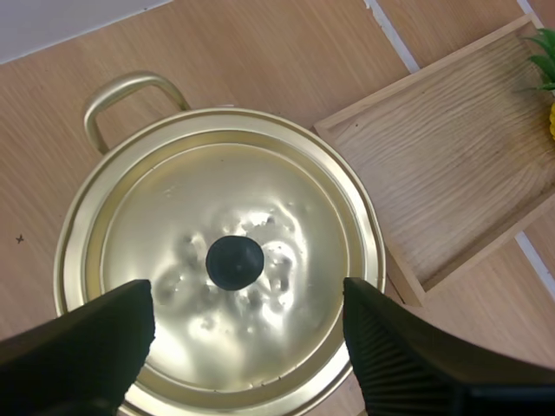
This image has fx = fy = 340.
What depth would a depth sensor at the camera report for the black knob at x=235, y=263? 15.2 centimetres
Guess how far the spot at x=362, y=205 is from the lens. 19.8 centimetres
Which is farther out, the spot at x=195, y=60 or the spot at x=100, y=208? the spot at x=195, y=60
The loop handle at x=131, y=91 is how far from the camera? 16.6 centimetres
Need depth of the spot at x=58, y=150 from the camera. 23.7 centimetres
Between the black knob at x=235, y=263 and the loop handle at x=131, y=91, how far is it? 10.0 centimetres
